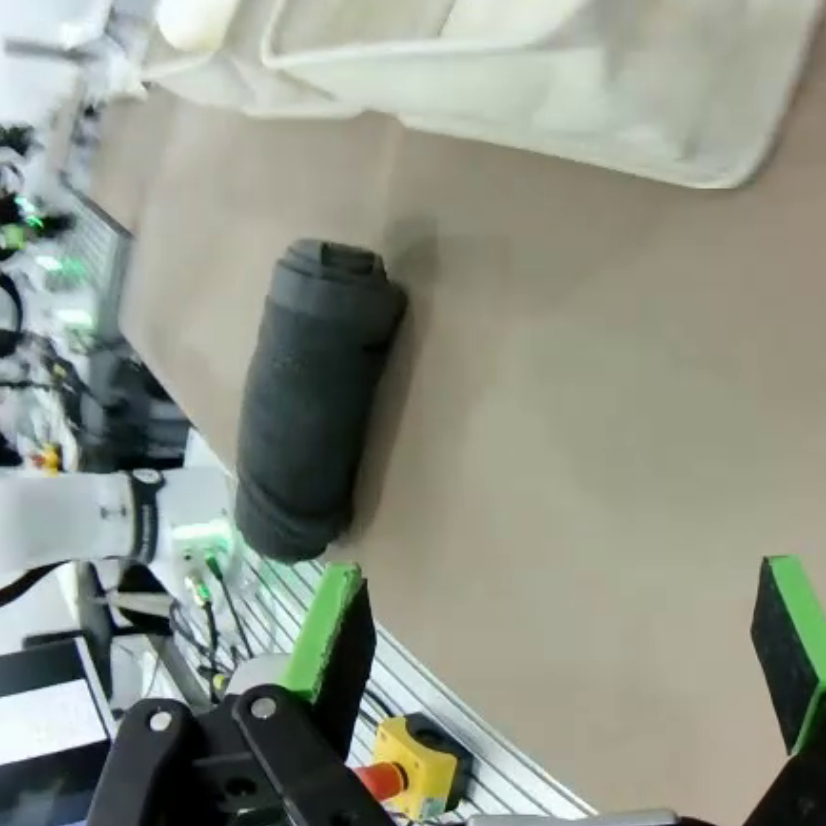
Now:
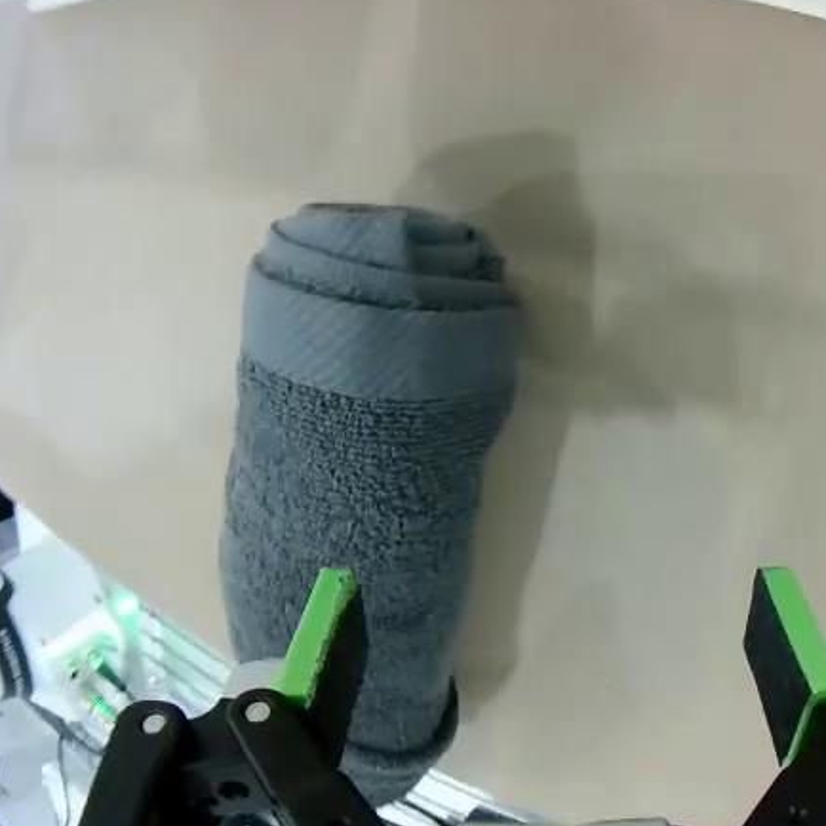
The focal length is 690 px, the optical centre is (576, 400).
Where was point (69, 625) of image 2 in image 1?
[197, 521]
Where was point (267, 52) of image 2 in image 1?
[342, 164]
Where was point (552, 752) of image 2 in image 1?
[391, 573]
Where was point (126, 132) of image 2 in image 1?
[281, 196]
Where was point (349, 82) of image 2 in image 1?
[368, 186]
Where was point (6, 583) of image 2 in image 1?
[161, 479]
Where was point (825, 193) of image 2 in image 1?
[523, 243]
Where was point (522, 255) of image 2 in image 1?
[413, 276]
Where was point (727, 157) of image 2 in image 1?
[489, 227]
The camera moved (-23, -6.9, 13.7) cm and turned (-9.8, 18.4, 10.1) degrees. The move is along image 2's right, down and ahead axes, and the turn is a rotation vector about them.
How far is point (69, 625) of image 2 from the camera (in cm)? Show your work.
Match in image 1: (197, 521)
Lens distortion: too large to triangulate
Depth by eye ≈ 49.8 cm
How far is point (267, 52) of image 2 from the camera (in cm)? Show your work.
Match in image 1: (342, 164)
Lens distortion: too large to triangulate
Depth by eye ≈ 23.1 cm
